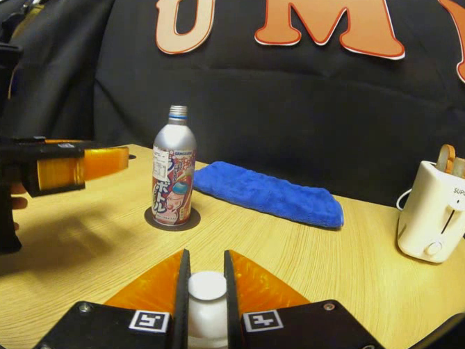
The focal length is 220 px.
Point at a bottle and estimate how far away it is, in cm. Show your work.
Location: (174, 167)
Edges: (153, 165), (194, 167)
Span in pixels = sqrt((194 - 153)**2 + (167 - 165)**2) = 41 px
Real span ~ 5.7 cm
Distance = focal length * real span / span in pixels = 220 * 5.7 / 41 = 30.6 cm
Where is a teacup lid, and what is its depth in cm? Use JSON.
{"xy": [208, 285], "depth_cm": 10.8}
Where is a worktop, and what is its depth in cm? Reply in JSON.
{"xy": [349, 277], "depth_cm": 20.4}
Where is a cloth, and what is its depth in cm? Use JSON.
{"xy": [269, 192], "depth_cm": 44.3}
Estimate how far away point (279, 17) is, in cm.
41.9
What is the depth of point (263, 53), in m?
0.478
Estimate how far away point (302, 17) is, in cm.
38.4
